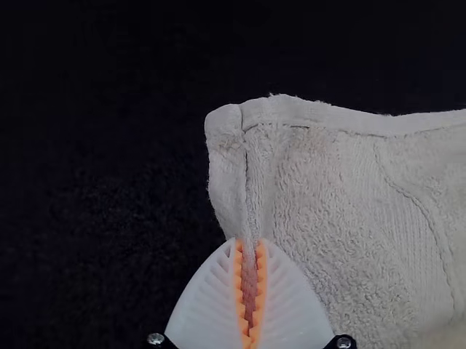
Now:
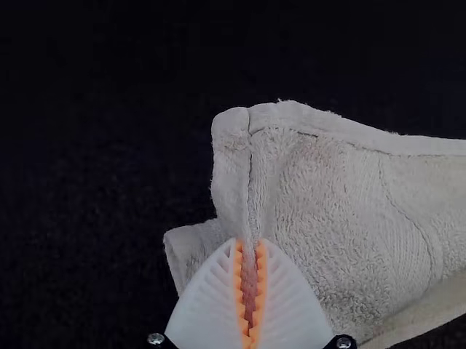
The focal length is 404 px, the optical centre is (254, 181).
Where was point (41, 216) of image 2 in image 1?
out of view
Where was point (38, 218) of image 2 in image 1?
out of view
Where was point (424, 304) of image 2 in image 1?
out of view
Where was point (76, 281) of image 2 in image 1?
out of view
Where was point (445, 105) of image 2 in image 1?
out of view
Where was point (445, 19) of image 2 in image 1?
out of view
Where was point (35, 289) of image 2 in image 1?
out of view
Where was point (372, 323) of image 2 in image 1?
out of view
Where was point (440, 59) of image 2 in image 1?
out of view
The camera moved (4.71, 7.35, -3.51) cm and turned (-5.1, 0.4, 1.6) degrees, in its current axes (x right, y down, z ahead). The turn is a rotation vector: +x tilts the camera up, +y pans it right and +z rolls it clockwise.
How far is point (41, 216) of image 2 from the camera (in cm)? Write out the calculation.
In image 1: out of view, so can't triangulate
Depth ≈ 18.7 cm
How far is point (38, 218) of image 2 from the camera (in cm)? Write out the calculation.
In image 1: out of view, so can't triangulate
Depth ≈ 18.6 cm
